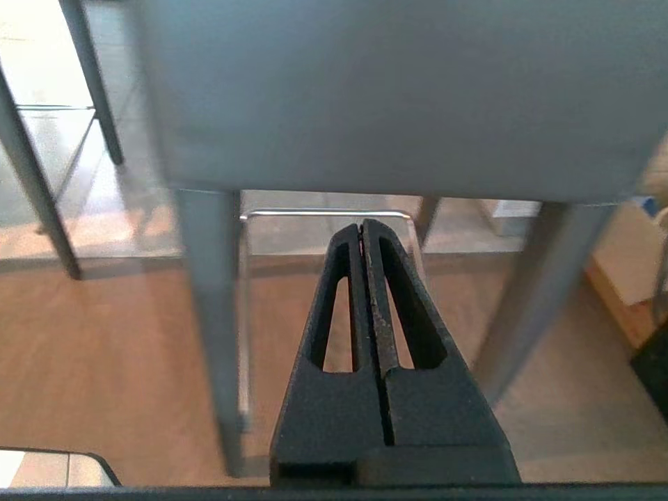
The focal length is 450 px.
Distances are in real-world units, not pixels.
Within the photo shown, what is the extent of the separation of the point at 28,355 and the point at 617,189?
36.23 inches

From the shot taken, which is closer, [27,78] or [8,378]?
[8,378]

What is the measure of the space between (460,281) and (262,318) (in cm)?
45.7

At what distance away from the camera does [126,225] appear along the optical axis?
104.6cm

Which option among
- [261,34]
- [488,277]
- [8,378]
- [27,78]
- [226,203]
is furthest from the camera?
[27,78]

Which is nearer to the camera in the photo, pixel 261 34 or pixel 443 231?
pixel 261 34

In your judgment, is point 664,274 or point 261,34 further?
point 664,274

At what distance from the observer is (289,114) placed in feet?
0.941

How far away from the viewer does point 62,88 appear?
1.486 m

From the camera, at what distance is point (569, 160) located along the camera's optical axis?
338 millimetres

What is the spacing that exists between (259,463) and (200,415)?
0.131 metres

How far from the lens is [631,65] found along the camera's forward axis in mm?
287

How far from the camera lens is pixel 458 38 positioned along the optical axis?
263 mm

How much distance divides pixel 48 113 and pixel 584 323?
160.0 centimetres

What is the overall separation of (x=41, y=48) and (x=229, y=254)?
1840 millimetres

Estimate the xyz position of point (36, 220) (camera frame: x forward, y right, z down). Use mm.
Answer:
(1029, -698, -69)

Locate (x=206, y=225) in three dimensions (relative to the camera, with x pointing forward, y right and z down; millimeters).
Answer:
(354, -102, -20)

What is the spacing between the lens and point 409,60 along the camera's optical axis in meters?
0.269

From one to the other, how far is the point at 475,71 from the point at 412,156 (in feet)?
0.223

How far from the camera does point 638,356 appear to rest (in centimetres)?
88.6

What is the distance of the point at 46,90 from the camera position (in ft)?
4.792

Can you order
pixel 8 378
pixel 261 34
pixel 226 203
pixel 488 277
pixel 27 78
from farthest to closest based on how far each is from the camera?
pixel 27 78
pixel 488 277
pixel 8 378
pixel 226 203
pixel 261 34

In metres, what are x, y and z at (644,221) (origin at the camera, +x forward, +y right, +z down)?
(0.871, 0.604, -0.056)
